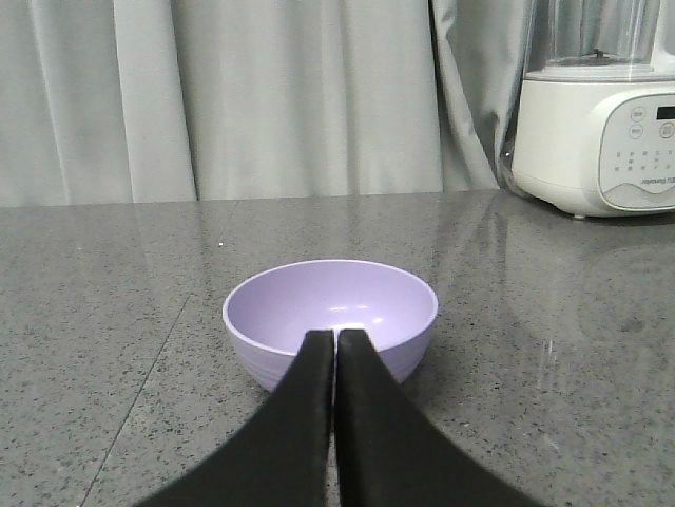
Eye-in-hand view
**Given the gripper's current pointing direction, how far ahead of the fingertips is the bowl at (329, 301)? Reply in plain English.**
The approach depth from the fingertips to the bowl at (329, 301) is about 0.243 meters.

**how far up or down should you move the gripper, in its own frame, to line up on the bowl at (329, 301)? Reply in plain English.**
The up/down offset of the bowl at (329, 301) from the tool axis, in the gripper's frame, is 0.113 meters down.

